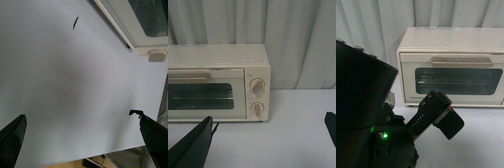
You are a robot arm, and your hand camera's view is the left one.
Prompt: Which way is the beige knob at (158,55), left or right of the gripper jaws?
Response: I'd say right.

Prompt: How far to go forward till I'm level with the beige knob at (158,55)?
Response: Roughly 192mm.

